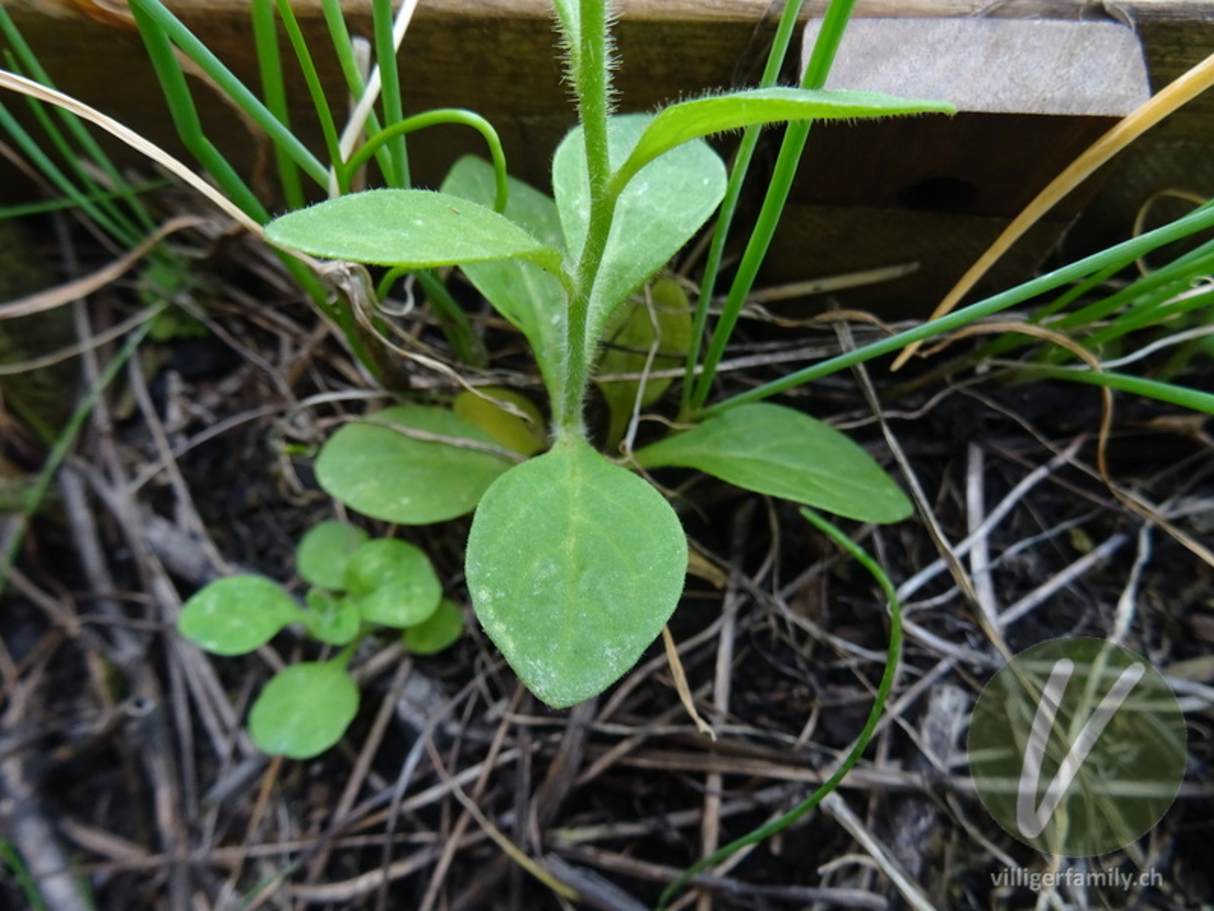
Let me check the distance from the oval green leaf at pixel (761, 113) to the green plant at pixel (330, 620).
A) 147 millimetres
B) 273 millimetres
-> A
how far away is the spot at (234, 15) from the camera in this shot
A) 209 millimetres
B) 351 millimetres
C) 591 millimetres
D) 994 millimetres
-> A
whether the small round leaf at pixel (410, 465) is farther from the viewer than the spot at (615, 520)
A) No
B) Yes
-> B
